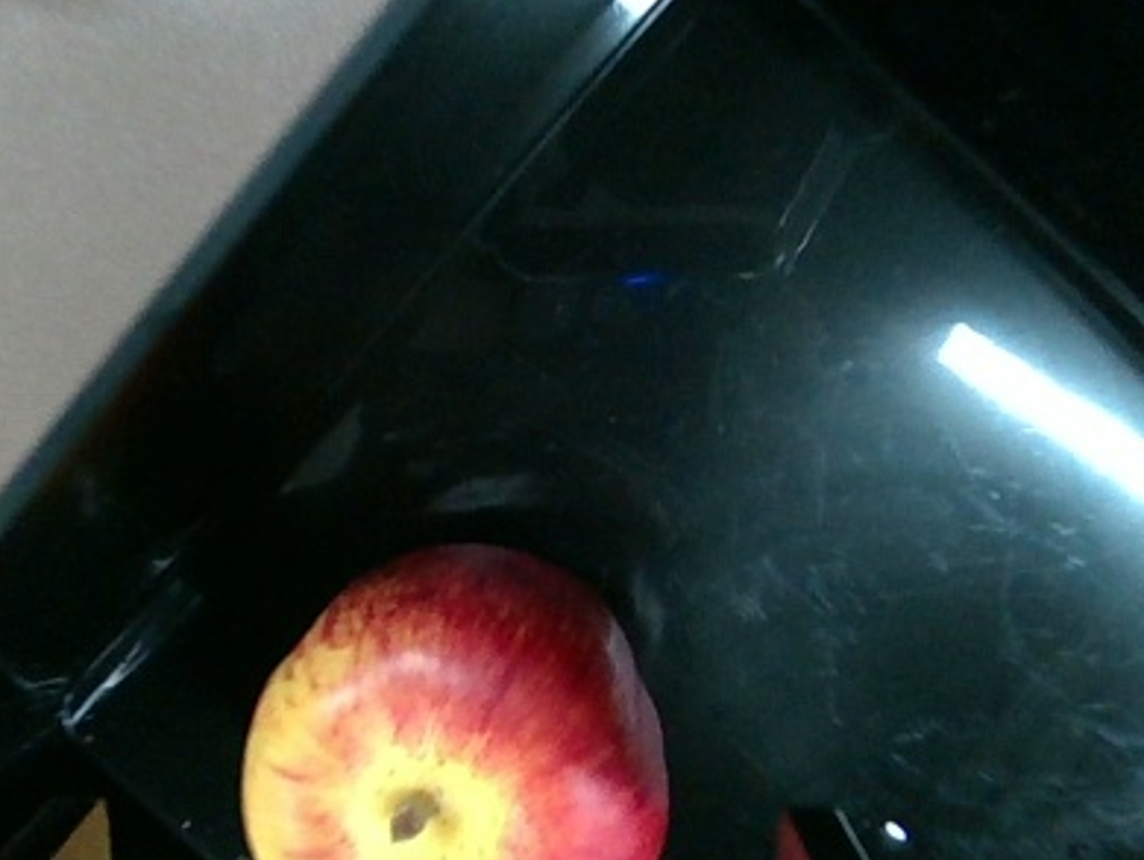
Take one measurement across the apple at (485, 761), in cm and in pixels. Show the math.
Actual size ≈ 6.9 cm
Edges: (252, 856), (646, 696)
Size in the image = √((646 - 252)² + (856 - 696)²) = 425 px
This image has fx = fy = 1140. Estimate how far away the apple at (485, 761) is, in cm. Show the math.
Distance = focal length · actual size / size in the image = 1140 · 6.9 / 425 = 18.5 cm
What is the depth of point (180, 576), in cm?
24.6
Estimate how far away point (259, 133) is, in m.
0.23
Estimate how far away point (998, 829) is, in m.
0.23
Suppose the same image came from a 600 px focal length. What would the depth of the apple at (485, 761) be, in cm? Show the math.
Distance = focal length · actual size / size in the image = 600 · 6.9 / 425 = 9.7 cm
